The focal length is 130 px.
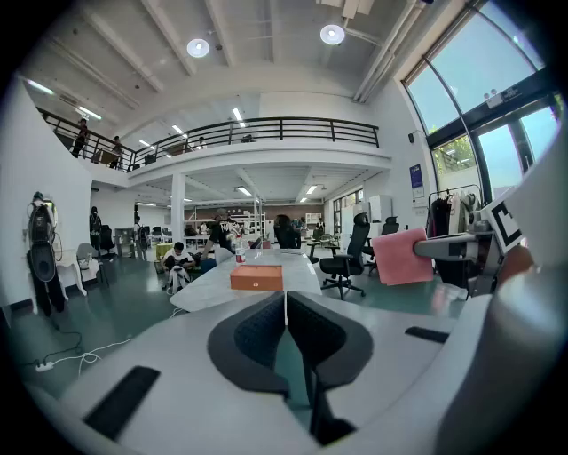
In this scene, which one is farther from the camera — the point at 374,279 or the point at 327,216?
the point at 327,216

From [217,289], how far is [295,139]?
343.5cm

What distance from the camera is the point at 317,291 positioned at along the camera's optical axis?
562mm

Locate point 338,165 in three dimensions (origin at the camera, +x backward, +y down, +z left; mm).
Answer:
(-2907, -1458, -1313)

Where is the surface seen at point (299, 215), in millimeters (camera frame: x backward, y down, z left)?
(-5753, -487, -691)

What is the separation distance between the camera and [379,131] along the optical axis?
2702 mm

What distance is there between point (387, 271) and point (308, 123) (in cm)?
381.3

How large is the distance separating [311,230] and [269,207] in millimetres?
2133

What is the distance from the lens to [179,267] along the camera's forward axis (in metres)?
1.741

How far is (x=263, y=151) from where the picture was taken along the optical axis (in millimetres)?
2740

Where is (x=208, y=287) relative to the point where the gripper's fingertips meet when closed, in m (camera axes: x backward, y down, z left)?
(-0.461, 0.243, 0.376)

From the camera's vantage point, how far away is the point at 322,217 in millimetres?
5582

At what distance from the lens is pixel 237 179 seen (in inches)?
168.46

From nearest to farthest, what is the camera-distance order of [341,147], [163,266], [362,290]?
1. [362,290]
2. [163,266]
3. [341,147]

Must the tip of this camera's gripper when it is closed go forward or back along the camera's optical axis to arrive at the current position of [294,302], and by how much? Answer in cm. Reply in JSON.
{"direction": "back", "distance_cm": 1.8}

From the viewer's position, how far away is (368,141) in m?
2.833

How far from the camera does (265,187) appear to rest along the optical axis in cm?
524.3

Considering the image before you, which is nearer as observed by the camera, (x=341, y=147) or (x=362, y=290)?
(x=362, y=290)

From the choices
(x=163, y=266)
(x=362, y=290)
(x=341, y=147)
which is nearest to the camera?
(x=362, y=290)

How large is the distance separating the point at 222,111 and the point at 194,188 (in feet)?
9.182

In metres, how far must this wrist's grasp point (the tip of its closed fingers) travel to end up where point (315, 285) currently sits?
0.576

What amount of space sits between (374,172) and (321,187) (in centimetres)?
182.7

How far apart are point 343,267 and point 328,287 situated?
45.2cm

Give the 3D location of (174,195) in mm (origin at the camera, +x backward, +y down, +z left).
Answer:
(-2784, -799, 2749)

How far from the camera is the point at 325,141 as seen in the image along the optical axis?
2.655 metres

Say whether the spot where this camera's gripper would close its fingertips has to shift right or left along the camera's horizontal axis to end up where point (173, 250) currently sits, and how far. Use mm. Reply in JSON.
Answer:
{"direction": "left", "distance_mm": 2046}
